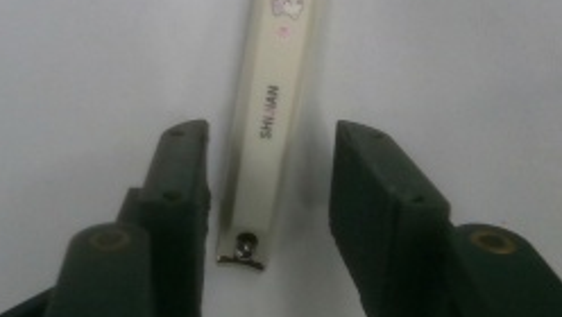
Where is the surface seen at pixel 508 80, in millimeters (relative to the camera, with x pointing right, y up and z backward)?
(53, 19, -122)

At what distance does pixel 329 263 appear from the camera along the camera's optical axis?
0.118m

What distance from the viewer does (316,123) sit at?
0.117 metres

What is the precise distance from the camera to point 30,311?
62 millimetres

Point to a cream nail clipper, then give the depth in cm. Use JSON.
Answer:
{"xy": [268, 109], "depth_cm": 10.9}

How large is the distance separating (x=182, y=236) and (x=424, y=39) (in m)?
0.079

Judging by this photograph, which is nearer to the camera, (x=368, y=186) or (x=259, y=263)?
(x=368, y=186)

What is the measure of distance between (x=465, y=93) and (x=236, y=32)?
56 mm

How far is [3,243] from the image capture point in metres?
0.112

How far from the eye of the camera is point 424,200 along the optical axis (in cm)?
7.3

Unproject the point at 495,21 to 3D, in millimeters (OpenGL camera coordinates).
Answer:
(50, 33, -121)

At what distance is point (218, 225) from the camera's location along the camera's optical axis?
11.4cm

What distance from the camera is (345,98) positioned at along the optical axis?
0.387 feet

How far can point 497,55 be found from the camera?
12.1cm

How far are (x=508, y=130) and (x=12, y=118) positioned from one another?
0.118m

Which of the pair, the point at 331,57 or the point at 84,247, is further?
the point at 331,57

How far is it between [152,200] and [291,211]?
0.173 feet
